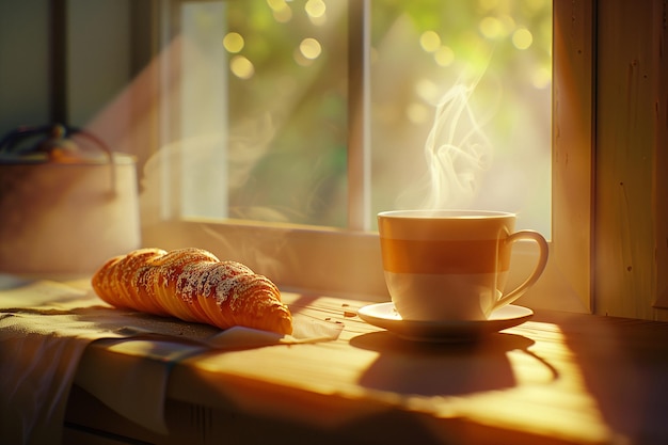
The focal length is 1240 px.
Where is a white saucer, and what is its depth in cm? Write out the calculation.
Pixel: (443, 328)
Edges: (360, 317), (530, 317)
Size in the image = 530 - 360 = 170 px
Actual size ≈ 13.3 cm
Distance from the camera = focal length × actual size / size in the image = 1240 × 13.3 / 170 = 97.0 cm
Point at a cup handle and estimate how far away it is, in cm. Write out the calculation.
Pixel: (536, 270)
Edges: (497, 308), (538, 233)
Size in the image = √((538 - 497)² + (308 - 233)²) = 85 px
Actual size ≈ 6.7 cm
Distance from the camera = focal length × actual size / size in the image = 1240 × 6.7 / 85 = 97.7 cm
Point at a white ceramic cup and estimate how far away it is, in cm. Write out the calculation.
Pixel: (452, 261)
Edges: (382, 259), (546, 261)
Size in the image = √((546 - 382)² + (261 - 259)²) = 164 px
Actual size ≈ 12.7 cm
Distance from the camera = focal length × actual size / size in the image = 1240 × 12.7 / 164 = 96.0 cm
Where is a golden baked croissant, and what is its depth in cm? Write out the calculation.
Pixel: (192, 289)
Edges: (96, 272), (286, 306)
Size in the image = √((286 - 96)² + (306 - 272)²) = 193 px
Actual size ≈ 16.3 cm
Distance from the camera = focal length × actual size / size in the image = 1240 × 16.3 / 193 = 104.7 cm
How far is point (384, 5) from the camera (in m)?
1.354
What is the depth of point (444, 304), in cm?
95.6
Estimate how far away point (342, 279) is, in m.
1.341
